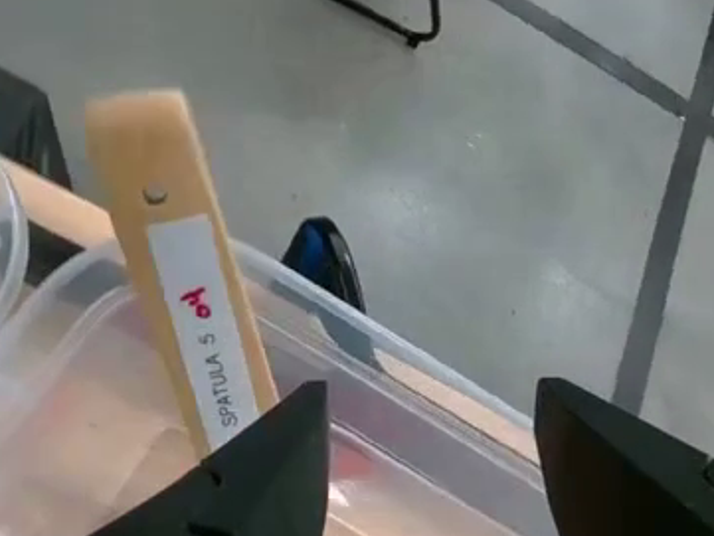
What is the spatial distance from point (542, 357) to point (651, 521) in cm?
134.4

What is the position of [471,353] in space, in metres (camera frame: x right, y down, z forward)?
(0.236, 0.175, 1.305)

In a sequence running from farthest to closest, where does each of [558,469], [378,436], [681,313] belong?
[681,313] > [378,436] > [558,469]

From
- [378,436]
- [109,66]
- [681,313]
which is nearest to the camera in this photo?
[378,436]

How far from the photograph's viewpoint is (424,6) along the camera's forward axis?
5.175 ft

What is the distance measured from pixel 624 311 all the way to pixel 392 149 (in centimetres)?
64.4

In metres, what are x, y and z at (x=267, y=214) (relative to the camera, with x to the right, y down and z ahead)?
(-0.175, -0.104, 1.288)

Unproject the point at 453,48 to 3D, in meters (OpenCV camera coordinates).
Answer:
(0.237, -0.530, 1.570)

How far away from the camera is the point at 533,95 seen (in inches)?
62.68

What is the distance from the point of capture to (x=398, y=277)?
1.316m

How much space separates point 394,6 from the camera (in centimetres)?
155.1

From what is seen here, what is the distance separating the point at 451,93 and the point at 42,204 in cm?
135.2

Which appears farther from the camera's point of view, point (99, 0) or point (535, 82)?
point (535, 82)

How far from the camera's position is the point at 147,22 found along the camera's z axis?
4.426ft

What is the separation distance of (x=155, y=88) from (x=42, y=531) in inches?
46.93

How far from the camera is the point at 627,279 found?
4.872 ft

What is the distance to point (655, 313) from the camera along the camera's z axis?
1473 mm

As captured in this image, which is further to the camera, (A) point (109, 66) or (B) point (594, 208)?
(B) point (594, 208)

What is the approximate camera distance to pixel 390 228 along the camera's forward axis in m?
1.352

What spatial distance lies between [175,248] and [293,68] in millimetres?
1364

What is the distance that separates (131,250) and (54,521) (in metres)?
0.173

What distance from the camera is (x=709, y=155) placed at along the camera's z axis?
170.3 centimetres
